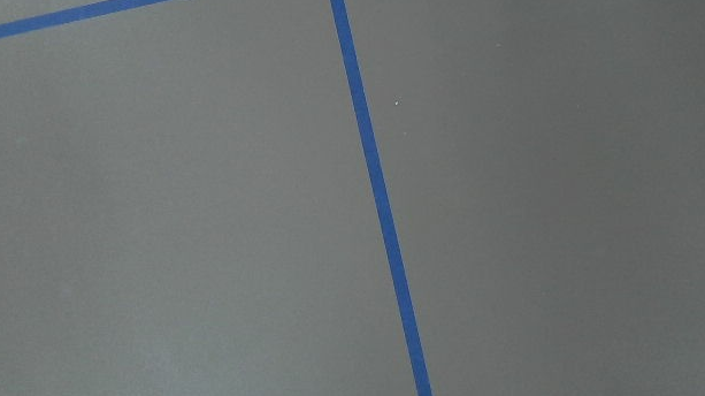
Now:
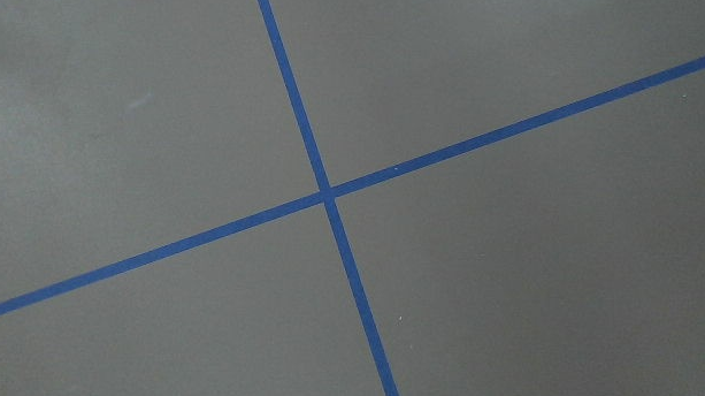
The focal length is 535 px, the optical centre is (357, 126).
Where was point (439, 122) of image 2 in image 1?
out of view
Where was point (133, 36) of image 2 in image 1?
out of view
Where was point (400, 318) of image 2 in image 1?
[396, 103]
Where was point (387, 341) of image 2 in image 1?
[378, 125]
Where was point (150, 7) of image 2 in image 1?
out of view
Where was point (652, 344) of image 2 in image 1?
[663, 159]
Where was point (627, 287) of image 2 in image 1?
[649, 97]
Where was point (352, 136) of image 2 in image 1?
out of view
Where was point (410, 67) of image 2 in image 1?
out of view
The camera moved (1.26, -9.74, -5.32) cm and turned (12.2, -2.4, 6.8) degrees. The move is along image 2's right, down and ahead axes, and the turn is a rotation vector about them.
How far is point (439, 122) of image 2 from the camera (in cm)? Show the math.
In image 1: out of view, so can't triangulate
Depth by eye ≈ 48.4 cm
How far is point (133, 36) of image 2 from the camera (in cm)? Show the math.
In image 1: out of view, so can't triangulate
Depth by eye ≈ 52.1 cm
